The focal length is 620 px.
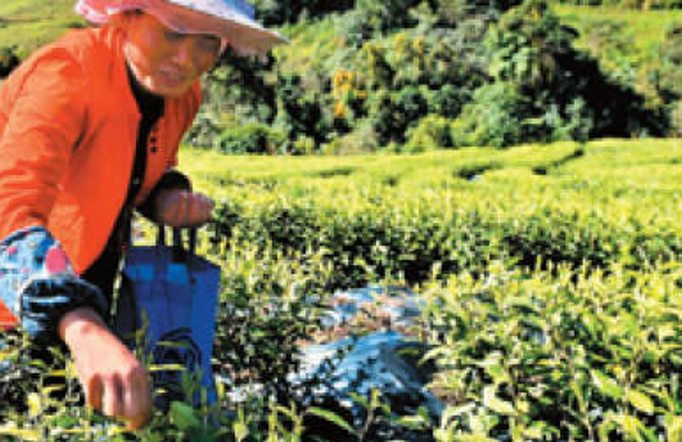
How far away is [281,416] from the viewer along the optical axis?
261cm

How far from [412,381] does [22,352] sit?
7.41ft

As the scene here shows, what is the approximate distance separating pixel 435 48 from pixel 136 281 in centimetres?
4306

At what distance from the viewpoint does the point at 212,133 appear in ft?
120

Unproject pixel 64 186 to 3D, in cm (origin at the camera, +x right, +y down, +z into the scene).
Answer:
(-78, -10, 170)

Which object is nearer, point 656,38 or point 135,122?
point 135,122

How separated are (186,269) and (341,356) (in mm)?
1204

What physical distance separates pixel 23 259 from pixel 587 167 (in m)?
19.2

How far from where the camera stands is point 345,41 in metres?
61.3

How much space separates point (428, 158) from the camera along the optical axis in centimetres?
1924

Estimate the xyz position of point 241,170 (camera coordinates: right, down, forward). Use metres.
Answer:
(-2.72, -1.38, 16.57)

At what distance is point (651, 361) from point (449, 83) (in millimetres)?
39417

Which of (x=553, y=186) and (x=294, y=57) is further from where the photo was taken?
(x=294, y=57)

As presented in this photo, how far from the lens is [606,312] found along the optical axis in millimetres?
2972

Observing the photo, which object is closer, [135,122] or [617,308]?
[135,122]

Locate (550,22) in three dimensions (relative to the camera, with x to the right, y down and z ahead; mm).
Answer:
(13383, -12799, 39735)

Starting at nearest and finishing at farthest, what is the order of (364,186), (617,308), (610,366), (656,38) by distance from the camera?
(610,366), (617,308), (364,186), (656,38)

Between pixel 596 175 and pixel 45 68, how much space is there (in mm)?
15802

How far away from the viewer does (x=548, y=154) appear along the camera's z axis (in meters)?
20.8

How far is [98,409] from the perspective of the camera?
1.22m

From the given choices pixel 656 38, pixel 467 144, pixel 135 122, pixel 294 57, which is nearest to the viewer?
pixel 135 122

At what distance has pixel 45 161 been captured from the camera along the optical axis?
142 cm

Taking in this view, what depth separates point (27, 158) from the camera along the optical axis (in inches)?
55.2
